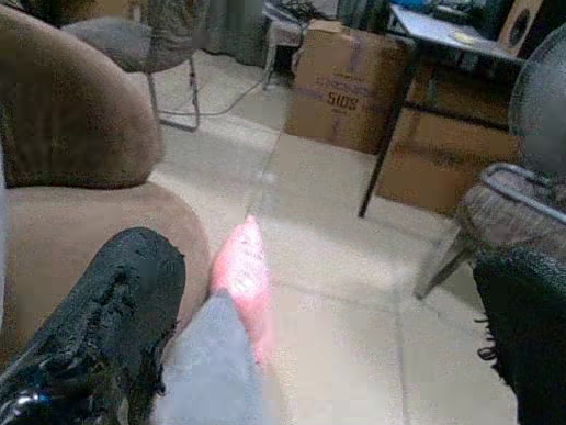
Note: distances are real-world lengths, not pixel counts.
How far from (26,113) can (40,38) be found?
5.58 inches

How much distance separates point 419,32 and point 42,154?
1140mm

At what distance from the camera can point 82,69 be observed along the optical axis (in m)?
0.876

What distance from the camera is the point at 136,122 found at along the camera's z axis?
934mm

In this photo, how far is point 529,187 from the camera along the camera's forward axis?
127.3 centimetres

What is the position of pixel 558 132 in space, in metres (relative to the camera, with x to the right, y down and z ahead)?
(0.704, -0.204, 1.121)

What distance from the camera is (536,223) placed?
3.636ft

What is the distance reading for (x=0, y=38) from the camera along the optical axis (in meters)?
0.835

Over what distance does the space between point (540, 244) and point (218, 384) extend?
0.876 m

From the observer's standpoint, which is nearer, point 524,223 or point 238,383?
point 238,383

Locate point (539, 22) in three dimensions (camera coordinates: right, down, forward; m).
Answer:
(0.762, -0.564, 1.315)

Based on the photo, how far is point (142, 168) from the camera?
0.986m

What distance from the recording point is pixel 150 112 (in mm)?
966

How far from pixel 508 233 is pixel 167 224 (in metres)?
0.844

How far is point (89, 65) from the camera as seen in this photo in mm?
882

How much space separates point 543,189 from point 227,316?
1.051m

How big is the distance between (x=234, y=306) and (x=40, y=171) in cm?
50.4

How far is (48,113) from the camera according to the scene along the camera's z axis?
878 millimetres

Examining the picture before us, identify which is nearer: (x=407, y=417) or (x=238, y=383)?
(x=238, y=383)

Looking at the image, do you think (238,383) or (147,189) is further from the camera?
(147,189)

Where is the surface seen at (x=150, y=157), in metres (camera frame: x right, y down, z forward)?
(-0.292, -0.120, 0.995)
